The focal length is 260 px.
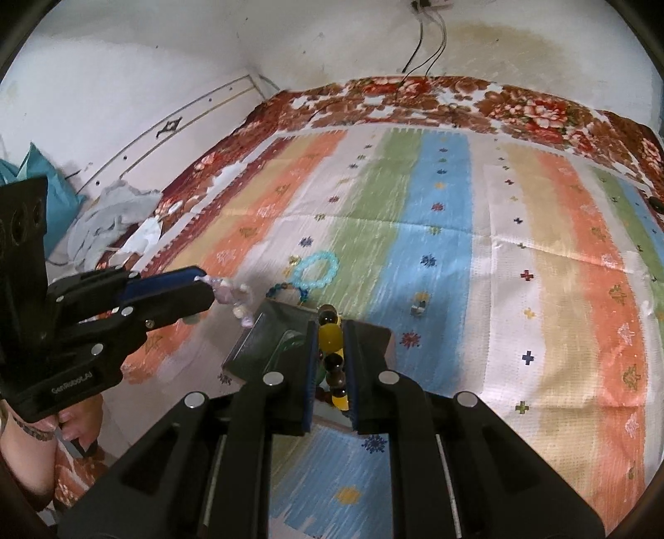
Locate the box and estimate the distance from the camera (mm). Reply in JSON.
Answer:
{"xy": [266, 338], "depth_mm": 272}

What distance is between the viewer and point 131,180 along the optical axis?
0.71 metres

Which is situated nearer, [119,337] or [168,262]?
[119,337]

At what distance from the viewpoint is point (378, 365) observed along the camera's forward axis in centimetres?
8.9

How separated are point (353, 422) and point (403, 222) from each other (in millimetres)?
360

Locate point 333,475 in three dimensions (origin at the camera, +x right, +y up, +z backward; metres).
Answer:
(0.002, -0.195, -0.181)

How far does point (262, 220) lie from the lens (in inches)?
18.88

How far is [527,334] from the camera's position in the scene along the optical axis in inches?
8.79

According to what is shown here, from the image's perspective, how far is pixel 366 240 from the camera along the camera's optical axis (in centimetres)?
38.3

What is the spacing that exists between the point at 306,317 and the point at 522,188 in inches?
18.29

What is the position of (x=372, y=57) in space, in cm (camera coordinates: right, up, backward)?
(18.1, 93.6, -83.4)

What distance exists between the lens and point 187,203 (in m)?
0.63

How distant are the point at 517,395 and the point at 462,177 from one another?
401 millimetres

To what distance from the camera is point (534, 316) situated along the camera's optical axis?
0.23 metres

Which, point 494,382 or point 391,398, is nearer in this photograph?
point 391,398

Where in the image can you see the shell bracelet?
(237,297)

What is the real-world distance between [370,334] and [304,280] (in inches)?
6.81

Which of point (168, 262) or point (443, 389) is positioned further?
point (168, 262)

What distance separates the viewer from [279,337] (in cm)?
29.0
